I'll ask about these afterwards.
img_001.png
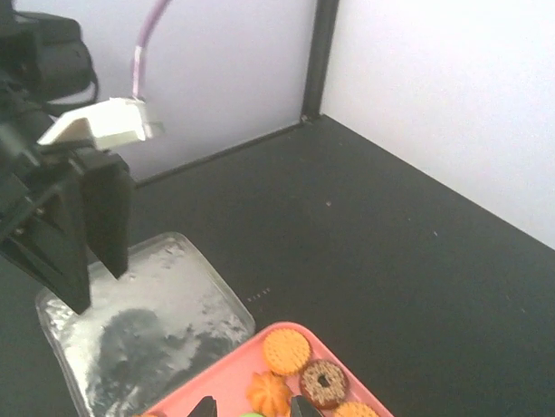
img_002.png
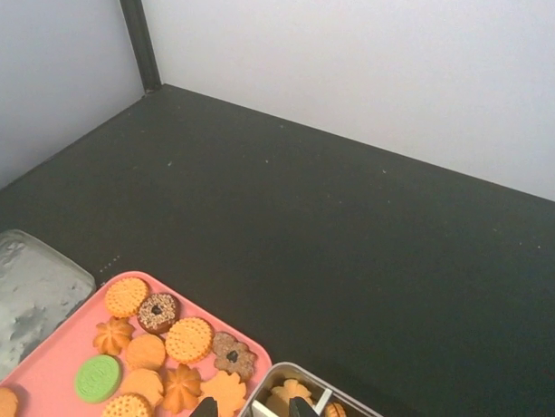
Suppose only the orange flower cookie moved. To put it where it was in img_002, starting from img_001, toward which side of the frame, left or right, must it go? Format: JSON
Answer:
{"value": "left"}
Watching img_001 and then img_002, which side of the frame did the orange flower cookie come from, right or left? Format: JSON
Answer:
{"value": "right"}
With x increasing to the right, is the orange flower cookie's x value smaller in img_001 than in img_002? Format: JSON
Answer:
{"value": "no"}
